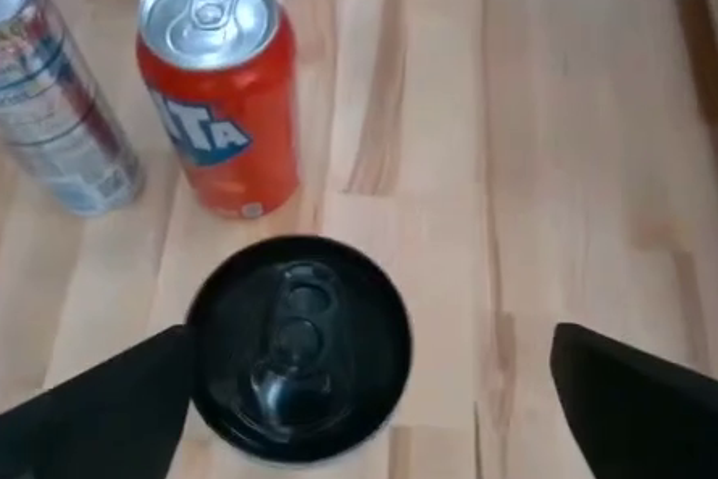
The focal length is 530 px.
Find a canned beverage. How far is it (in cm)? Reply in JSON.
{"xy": [217, 34], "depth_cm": 19.4}
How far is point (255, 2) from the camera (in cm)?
20.0
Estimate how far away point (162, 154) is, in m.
0.315
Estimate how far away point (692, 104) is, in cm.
34.5
